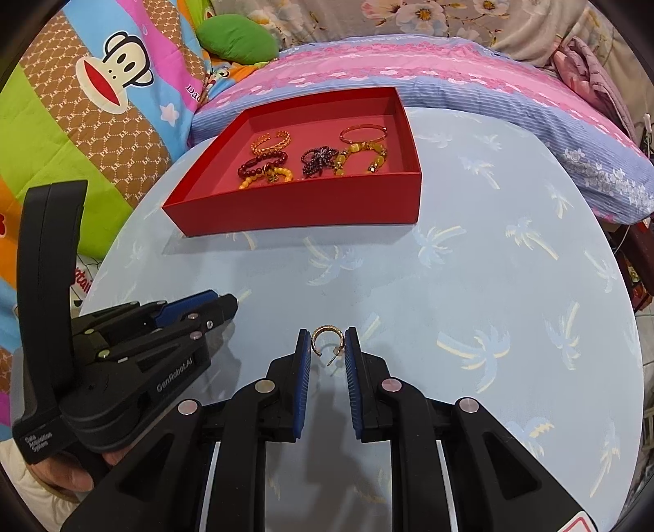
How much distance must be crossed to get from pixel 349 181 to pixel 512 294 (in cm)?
14.1

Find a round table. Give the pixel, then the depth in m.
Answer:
(470, 287), 0.156 m

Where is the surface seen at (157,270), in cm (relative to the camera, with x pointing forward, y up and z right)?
(23.2, 0.6, -18.7)

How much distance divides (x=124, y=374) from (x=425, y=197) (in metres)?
0.24

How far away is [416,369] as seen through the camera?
137mm

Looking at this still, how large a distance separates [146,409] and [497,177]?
323 mm

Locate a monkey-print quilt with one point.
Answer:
[102, 94]

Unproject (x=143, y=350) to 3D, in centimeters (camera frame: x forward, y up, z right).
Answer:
(9.3, -3.5, -8.8)

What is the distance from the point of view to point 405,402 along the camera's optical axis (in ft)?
0.21

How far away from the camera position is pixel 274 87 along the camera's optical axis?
420mm

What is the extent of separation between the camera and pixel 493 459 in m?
0.04

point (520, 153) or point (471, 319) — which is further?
point (520, 153)

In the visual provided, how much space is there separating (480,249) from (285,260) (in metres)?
0.15

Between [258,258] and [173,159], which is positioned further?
[173,159]

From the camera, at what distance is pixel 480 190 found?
201mm

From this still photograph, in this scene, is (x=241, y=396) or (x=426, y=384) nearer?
(x=241, y=396)

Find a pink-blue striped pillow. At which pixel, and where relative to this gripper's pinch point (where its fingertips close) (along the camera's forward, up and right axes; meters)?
(429, 78), offset (0.203, 0.398, 0.185)

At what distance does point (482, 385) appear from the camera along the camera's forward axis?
12.1cm

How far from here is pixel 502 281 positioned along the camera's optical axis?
0.15 metres

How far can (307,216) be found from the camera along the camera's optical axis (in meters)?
0.20
